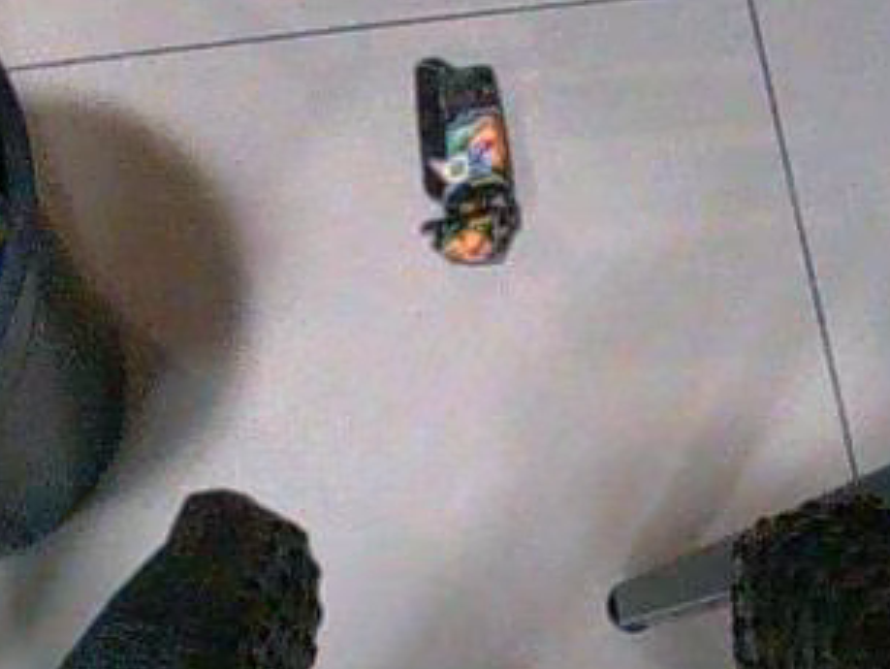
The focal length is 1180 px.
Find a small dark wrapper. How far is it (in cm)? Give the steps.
Position in the image: (466, 155)
Opposite edges: (459, 65), (476, 265)
Size in the image = √((476 − 459)² + (265 − 65)²) = 201 px
True size ≈ 12.1 cm
Distance = focal length × true size / size in the image = 1180 × 12.1 / 201 = 71.0 cm
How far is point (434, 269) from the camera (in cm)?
68.8
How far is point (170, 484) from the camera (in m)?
0.66
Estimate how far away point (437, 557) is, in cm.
65.8
